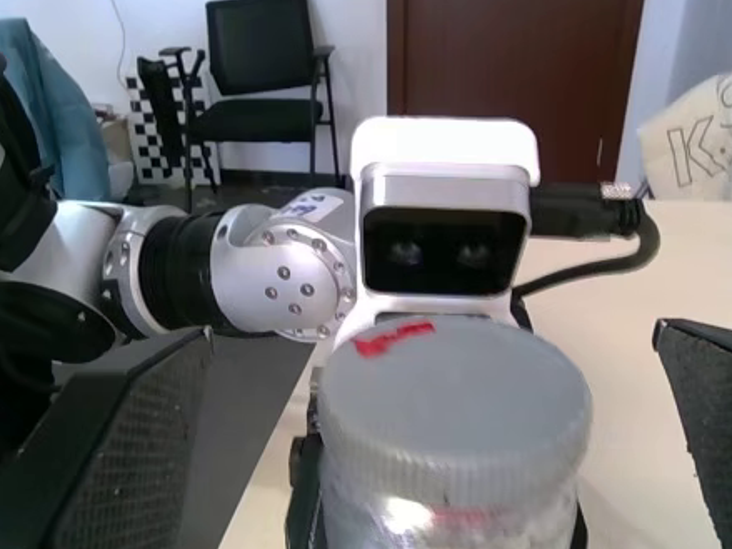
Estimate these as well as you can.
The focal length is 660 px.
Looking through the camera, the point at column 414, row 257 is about 6.2 inches away.
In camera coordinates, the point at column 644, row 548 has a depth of 11.3 inches.
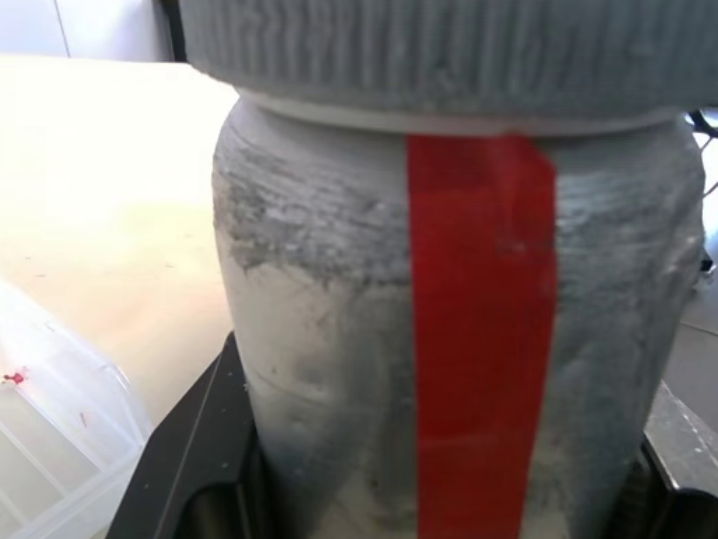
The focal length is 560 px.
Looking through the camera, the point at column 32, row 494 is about 7.1 inches away.
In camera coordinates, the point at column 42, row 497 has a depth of 7.1 inches.
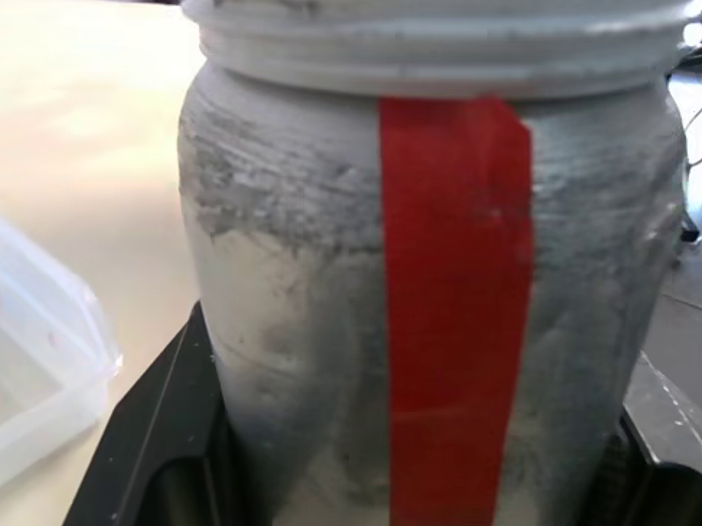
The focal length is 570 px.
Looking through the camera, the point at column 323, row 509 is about 2.4 inches away.
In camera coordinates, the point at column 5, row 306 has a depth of 8.8 inches.
